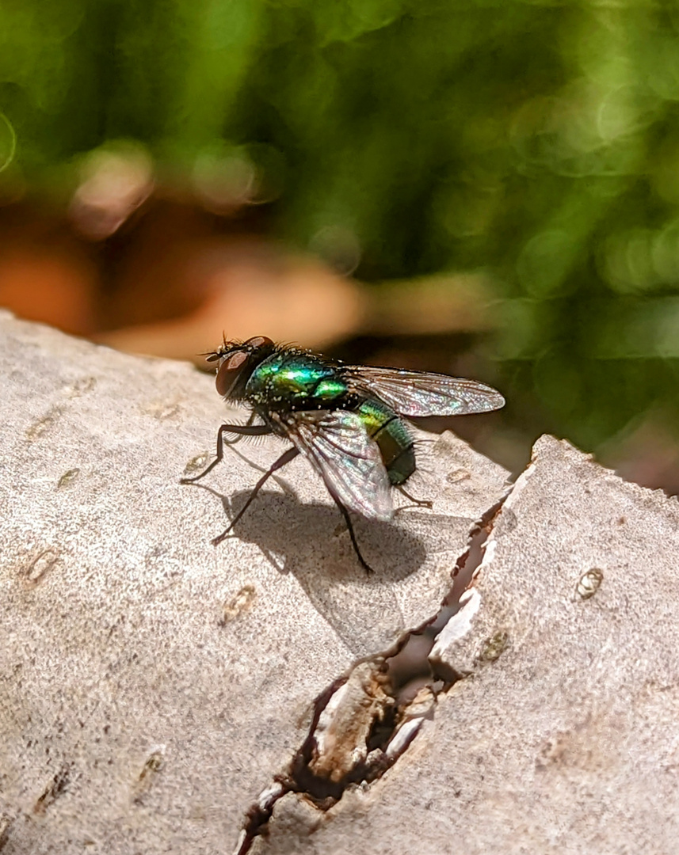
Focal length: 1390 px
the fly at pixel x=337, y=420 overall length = 1.1 cm
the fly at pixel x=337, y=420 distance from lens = 5.0 cm
